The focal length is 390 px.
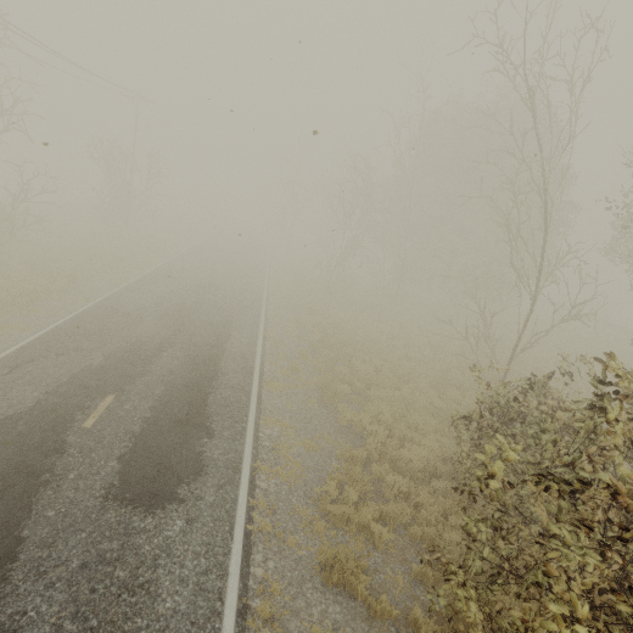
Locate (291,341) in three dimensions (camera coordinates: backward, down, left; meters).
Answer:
(-17.36, 1.07, 1.14)

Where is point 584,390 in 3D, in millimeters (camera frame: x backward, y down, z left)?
(-18608, 3331, -12300)

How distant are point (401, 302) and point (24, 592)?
1079 inches

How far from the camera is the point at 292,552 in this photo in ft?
23.5

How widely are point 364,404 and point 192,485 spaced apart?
673cm

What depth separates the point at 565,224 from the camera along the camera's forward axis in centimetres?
2673

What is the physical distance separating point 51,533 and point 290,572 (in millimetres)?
3842

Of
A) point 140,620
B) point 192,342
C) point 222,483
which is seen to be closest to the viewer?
point 140,620

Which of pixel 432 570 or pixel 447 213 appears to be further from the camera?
pixel 447 213

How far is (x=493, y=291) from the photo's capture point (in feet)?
87.9

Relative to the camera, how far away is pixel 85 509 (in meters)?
6.67

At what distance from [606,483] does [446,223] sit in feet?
95.2

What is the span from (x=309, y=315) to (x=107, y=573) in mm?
15595

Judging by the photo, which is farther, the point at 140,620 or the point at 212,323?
the point at 212,323

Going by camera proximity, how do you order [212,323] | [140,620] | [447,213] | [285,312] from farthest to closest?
[447,213] > [285,312] > [212,323] > [140,620]

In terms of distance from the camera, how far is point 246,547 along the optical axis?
691 cm

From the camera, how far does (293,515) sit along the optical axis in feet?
26.1

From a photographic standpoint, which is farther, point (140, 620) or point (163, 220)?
point (163, 220)

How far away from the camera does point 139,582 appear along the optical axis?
580cm

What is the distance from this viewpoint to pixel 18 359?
10781 millimetres

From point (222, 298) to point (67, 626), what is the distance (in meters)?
16.4

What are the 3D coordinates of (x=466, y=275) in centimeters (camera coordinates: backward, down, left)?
(-3048, -323, -1158)
